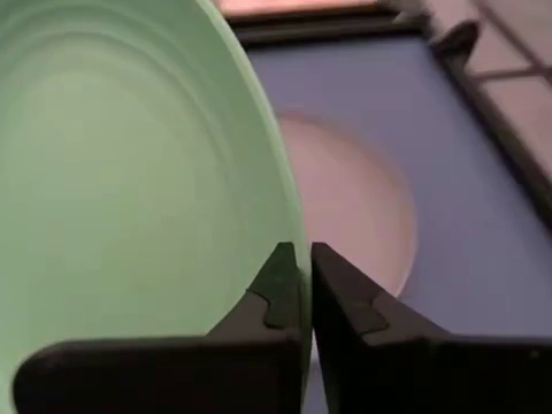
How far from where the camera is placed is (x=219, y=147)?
121mm

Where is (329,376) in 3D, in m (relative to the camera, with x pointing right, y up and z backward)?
(0.012, -0.037, -0.082)

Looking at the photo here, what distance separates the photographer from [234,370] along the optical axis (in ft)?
0.11

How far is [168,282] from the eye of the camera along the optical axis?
0.14 m

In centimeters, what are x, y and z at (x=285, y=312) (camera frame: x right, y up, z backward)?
(0.2, -1.9, -6.6)

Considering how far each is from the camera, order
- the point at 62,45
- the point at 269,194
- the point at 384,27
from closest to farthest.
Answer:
the point at 269,194 < the point at 62,45 < the point at 384,27

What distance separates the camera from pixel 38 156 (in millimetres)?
145

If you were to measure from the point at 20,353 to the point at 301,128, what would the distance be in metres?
0.33

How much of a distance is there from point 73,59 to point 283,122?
0.979ft

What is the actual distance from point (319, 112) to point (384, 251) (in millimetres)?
201

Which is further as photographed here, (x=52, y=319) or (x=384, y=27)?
(x=384, y=27)

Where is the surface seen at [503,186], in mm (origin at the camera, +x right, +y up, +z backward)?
(222, 20, -369)

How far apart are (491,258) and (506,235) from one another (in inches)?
1.22

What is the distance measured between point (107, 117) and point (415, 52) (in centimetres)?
49.3

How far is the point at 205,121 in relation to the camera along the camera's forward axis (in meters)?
0.12

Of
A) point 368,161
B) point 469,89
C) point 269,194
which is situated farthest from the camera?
point 469,89

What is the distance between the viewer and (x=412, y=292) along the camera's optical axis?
0.30 meters

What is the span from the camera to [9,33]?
5.56 inches

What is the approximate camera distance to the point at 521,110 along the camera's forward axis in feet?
5.81

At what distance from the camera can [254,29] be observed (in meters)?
0.56

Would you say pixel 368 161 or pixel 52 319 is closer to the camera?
pixel 52 319

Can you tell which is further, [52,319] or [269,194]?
[52,319]
